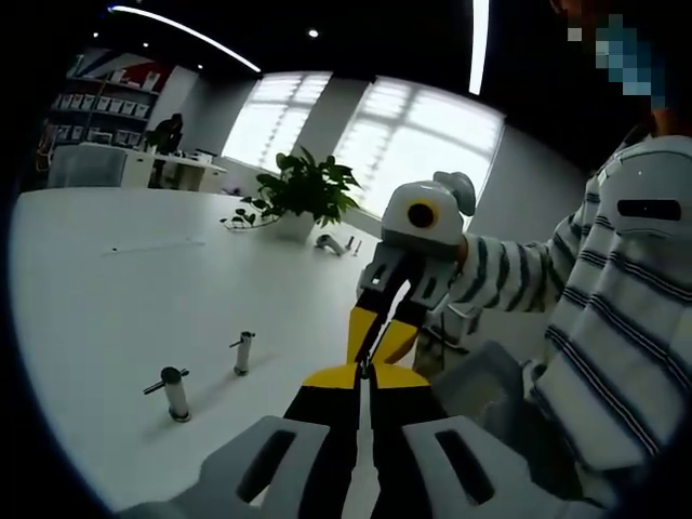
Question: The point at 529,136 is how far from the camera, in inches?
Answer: Somewhere near 69.7in.

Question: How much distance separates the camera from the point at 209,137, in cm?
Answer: Estimated at 312.7cm.

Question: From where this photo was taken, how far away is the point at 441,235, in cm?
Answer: Somewhere near 19.1cm.

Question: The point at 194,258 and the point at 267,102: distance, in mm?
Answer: About 3722mm apart.

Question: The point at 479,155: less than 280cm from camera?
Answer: yep

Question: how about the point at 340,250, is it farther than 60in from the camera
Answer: nope

